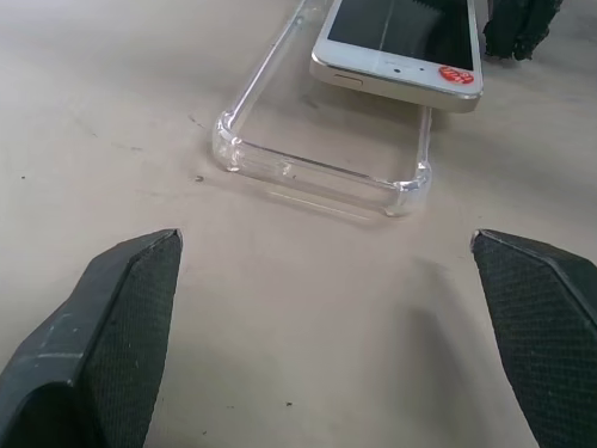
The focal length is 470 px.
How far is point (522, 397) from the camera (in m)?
0.082
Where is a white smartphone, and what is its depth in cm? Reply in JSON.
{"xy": [398, 36], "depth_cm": 16.3}
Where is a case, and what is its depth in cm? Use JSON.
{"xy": [343, 146], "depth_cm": 14.5}
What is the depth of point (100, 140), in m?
0.135
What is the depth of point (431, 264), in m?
0.119
